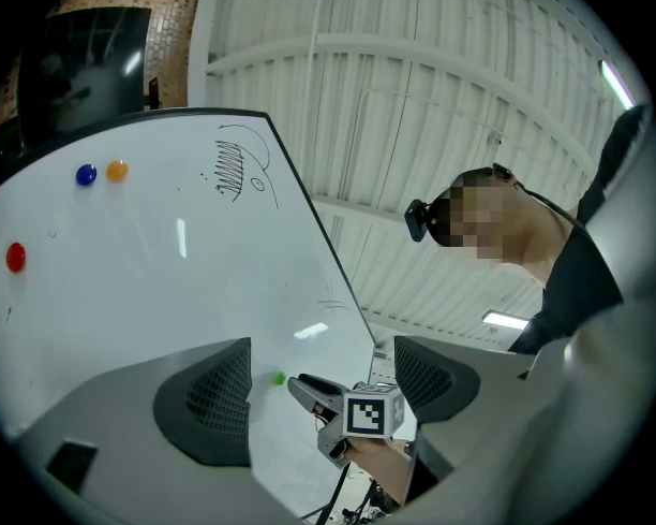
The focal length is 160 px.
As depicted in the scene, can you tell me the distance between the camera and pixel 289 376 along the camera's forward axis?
0.316m

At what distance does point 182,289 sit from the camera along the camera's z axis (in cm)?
17.6

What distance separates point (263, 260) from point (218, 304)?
122 millimetres

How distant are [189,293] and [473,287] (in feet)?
8.781

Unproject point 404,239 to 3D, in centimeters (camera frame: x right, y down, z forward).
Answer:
(85.9, -25.0, 170.5)

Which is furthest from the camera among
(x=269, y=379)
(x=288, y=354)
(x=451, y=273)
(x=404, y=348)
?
(x=451, y=273)

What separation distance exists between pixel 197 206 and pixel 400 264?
204.6 cm

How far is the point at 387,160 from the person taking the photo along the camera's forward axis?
49.80 inches

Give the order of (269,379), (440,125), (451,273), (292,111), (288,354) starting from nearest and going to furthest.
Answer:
(269,379) → (288,354) → (440,125) → (292,111) → (451,273)

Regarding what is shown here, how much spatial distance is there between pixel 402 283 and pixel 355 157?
1.674 meters

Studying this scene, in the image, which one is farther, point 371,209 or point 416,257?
point 416,257

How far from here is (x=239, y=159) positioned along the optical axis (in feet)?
0.912

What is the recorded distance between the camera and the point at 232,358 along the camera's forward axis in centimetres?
6.1

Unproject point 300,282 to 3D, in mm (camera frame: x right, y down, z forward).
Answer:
(-69, 52, 405)

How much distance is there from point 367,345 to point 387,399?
68.6 centimetres

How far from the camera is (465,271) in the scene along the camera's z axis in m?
1.663

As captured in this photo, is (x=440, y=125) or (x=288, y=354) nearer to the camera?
(x=288, y=354)

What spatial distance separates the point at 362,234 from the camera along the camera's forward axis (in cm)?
182.5

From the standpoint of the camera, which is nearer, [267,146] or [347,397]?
[347,397]

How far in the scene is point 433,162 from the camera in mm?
1144

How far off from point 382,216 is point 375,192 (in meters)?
0.246

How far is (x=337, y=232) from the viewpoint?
6.269 feet

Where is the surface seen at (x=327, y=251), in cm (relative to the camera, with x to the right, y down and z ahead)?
(-0.2, -3.7, 55.4)
